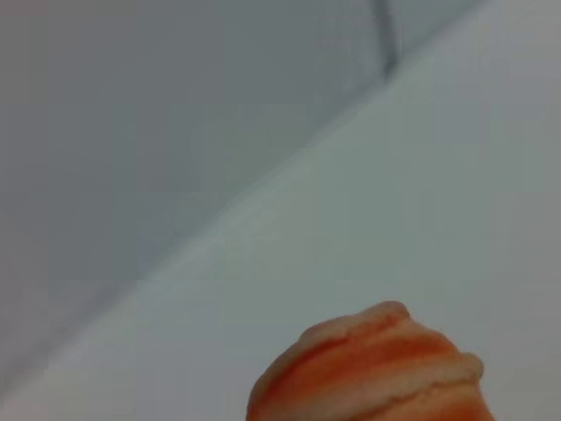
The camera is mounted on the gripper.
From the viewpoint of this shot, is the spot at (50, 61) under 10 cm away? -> No.
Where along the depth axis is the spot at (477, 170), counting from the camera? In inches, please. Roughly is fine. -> 16 in.
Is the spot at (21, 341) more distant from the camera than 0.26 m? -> Yes.
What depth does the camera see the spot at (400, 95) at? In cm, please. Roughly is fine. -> 45 cm.
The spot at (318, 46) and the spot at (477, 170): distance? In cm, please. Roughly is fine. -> 10 cm.
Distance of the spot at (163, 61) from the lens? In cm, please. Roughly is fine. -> 33 cm.
